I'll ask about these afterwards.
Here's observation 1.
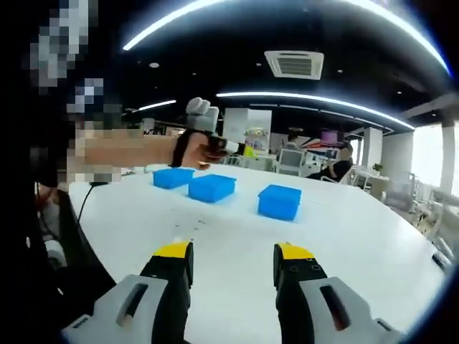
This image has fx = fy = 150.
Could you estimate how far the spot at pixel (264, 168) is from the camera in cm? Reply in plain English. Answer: Along the camera's viewing axis, the spot at pixel (264, 168) is 338.0 cm out.
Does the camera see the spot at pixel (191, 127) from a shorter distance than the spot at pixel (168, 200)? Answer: yes
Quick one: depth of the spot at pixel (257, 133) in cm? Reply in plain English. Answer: From the viewpoint of this photo, the spot at pixel (257, 133) is 426.4 cm away.
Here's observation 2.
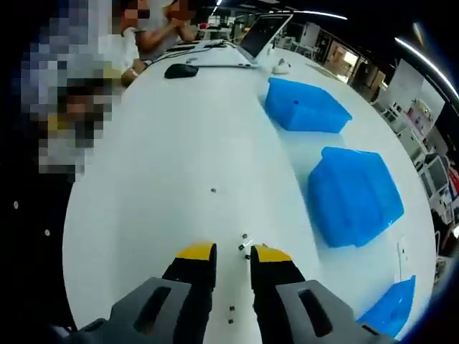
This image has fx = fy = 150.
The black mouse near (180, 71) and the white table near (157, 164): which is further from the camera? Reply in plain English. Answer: Between the black mouse near (180, 71) and the white table near (157, 164), the object deeper in the scene is the black mouse.
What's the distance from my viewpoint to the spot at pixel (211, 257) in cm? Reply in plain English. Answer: From the look of it, the spot at pixel (211, 257) is 8.1 cm from the camera.
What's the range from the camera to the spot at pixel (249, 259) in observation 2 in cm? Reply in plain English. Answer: The distance from the camera to the spot at pixel (249, 259) in observation 2 comes out to 13.1 cm.
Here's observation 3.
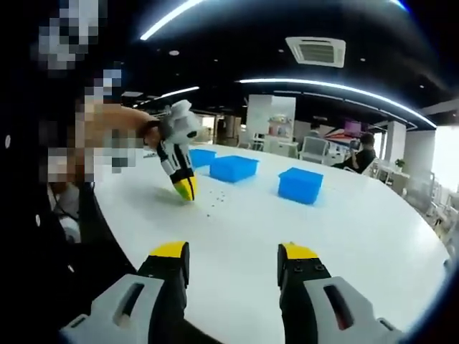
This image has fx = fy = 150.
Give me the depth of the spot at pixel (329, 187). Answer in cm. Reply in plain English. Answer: The scene depth at the spot at pixel (329, 187) is 50.9 cm.
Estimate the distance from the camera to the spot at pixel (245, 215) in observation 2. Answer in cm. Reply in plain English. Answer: The distance between the lens and the spot at pixel (245, 215) in observation 2 is 15.7 cm.
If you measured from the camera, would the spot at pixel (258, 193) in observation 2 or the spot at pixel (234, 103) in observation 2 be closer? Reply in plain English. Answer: Comparing the spot at pixel (258, 193) in observation 2 and the spot at pixel (234, 103) in observation 2, the smaller distance from the camera belongs to the spot at pixel (258, 193) in observation 2.
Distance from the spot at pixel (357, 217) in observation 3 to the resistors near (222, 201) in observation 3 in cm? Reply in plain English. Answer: Between the resistors near (222, 201) in observation 3 and the spot at pixel (357, 217) in observation 3, the distance is 36.9 cm.
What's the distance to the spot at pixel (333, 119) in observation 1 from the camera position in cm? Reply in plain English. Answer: Seen from the camera, the spot at pixel (333, 119) in observation 1 lies at a depth of 412.1 cm.
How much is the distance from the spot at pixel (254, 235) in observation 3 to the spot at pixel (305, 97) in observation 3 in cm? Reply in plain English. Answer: The 3D distance between the spot at pixel (254, 235) in observation 3 and the spot at pixel (305, 97) in observation 3 comes to 507.6 cm.
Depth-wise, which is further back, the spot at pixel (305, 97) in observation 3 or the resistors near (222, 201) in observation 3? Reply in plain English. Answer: Measured from the camera, the farther of the spot at pixel (305, 97) in observation 3 and the resistors near (222, 201) in observation 3 is the spot at pixel (305, 97) in observation 3.
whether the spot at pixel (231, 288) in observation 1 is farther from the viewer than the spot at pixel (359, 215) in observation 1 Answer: no
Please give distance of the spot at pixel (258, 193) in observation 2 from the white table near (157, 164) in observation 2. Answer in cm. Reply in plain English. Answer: A string stretched from the spot at pixel (258, 193) in observation 2 to the white table near (157, 164) in observation 2 would measure 13.2 cm.
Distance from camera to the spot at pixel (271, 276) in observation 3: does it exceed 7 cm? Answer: yes
